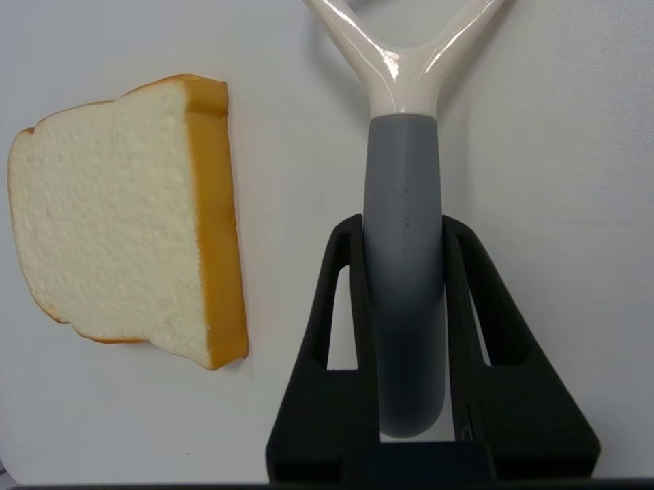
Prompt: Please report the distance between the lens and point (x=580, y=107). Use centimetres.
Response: 11.1

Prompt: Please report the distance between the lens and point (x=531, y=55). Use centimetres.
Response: 11.5

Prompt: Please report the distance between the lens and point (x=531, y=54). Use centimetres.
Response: 11.5

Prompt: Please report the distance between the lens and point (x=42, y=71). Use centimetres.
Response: 24.0

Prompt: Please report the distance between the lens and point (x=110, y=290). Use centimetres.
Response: 20.3

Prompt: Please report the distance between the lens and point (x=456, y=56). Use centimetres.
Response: 11.8

